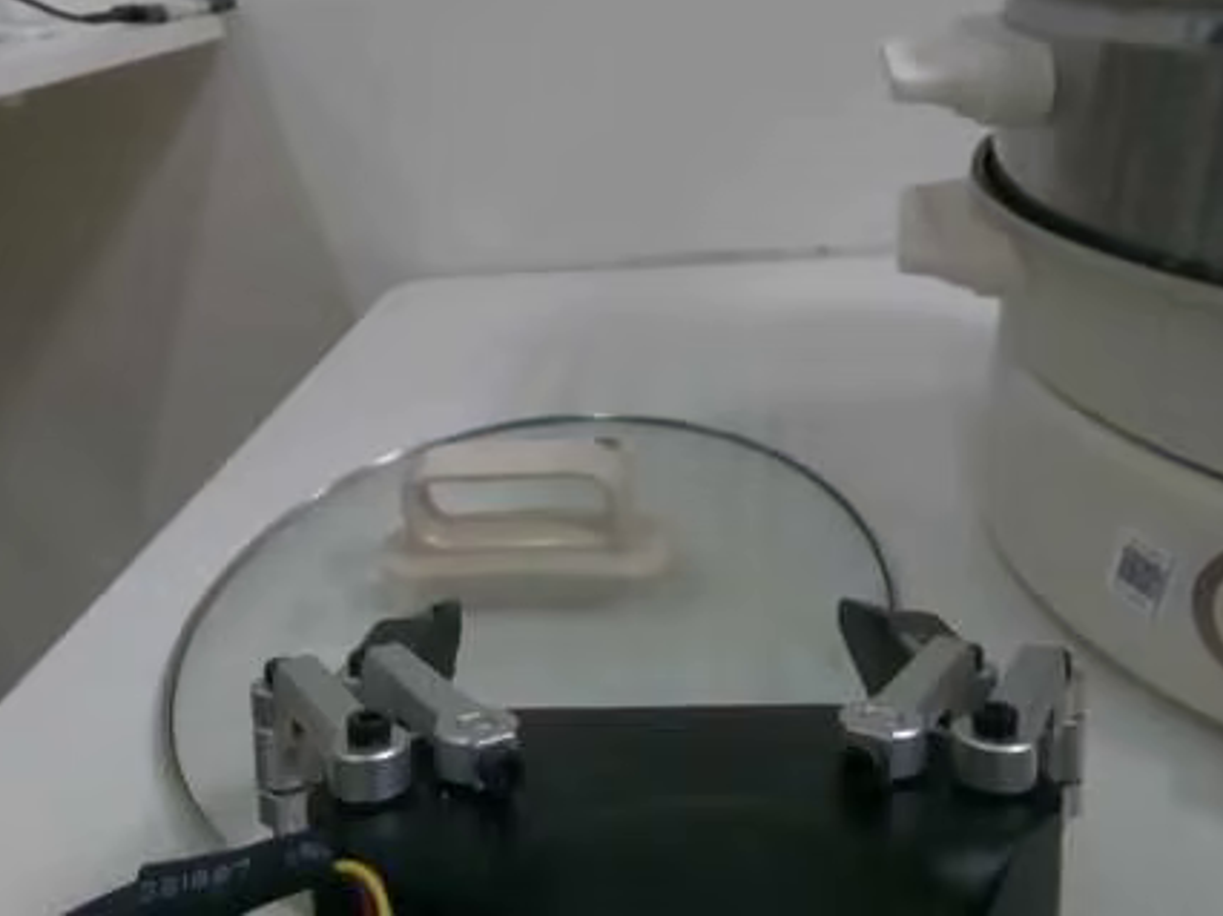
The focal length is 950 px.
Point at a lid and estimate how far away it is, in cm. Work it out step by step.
Position in the image: (687, 615)
Endpoints: (168, 679), (858, 519)
Size in pixels = √((858 - 168)² + (679 - 519)²) = 708 px
Physical size ≈ 28.6 cm
Depth = focal length · physical size / size in pixels = 950 · 28.6 / 708 = 38.4 cm
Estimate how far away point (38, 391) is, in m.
0.852
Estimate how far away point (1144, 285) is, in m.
0.247
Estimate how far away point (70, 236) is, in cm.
77.2
